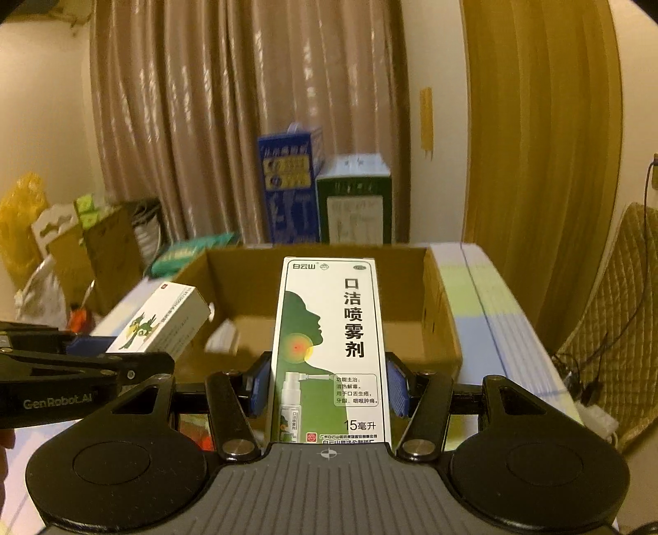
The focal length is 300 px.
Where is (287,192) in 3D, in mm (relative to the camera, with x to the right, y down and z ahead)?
(-68, -151, 493)

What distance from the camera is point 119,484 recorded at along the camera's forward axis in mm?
37

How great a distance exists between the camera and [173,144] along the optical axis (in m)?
1.313

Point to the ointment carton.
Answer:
(161, 325)

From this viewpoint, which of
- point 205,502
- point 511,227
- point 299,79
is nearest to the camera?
point 205,502

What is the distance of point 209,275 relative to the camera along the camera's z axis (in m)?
0.441

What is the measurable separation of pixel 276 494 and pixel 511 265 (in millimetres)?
798

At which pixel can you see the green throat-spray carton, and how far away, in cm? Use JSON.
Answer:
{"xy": [329, 350], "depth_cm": 11.6}

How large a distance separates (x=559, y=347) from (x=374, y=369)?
98.2cm

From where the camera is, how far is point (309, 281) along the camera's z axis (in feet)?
0.449

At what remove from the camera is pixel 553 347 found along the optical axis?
0.762 m

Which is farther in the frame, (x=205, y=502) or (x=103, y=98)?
(x=103, y=98)

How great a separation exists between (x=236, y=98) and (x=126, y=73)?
76.9 cm

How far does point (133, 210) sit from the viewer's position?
1.295 m

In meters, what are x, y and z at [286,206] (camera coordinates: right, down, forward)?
(-0.071, -0.129, 0.506)

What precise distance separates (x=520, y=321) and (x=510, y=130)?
42.0 centimetres

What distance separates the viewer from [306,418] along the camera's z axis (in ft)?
0.322

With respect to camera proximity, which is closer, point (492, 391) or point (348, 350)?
point (492, 391)

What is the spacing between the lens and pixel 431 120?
0.820 m
